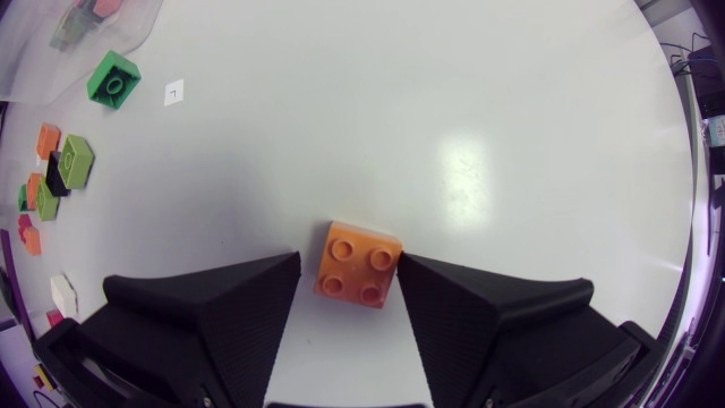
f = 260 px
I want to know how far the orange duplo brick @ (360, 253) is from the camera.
0.105m
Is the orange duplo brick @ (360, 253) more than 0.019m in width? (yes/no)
Yes
